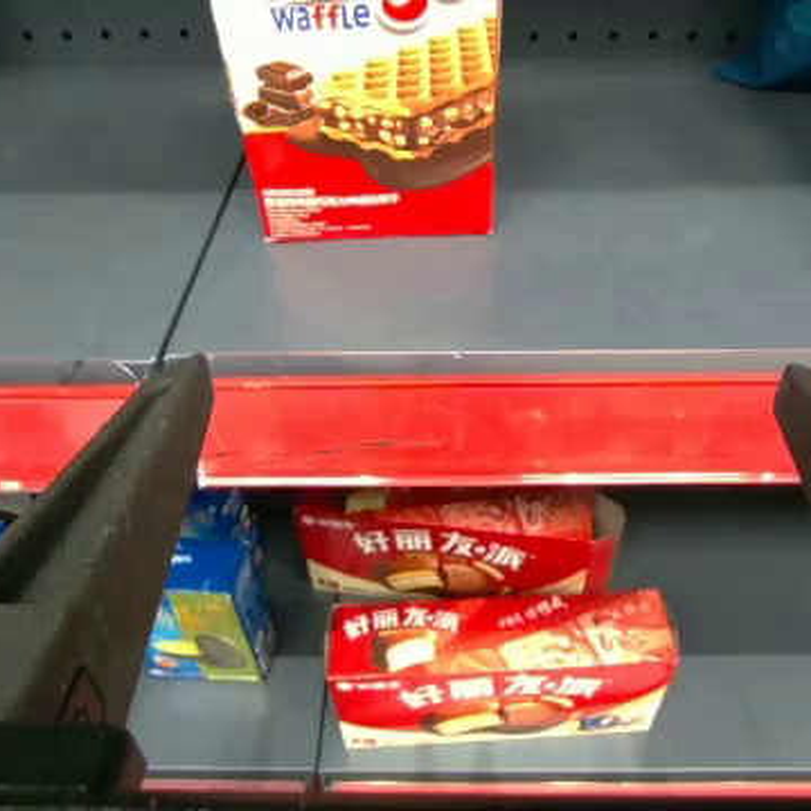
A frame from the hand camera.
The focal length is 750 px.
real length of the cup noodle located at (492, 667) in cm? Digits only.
24.5
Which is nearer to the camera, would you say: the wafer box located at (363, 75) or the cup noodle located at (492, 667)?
wafer box
